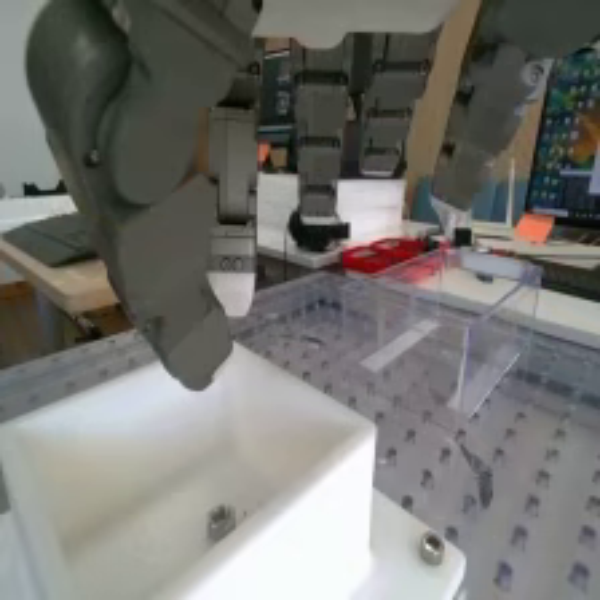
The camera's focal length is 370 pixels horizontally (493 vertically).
**Question:** how far is it the point at column 569, row 100 to the point at column 9, row 223
Answer in m.
**Answer:** 1.765 m.

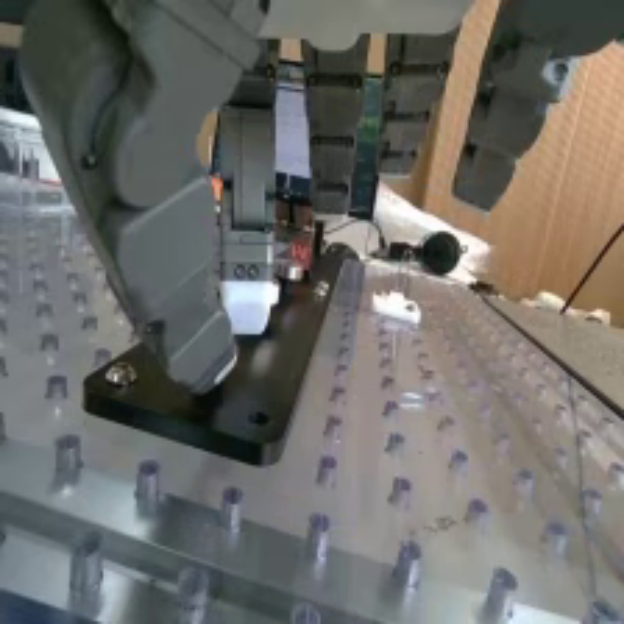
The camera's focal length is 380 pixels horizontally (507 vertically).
**Question:** how far is it the point at column 608, row 305 to the black bar near column 274, row 396
Answer in m.
**Answer:** 3.300 m.

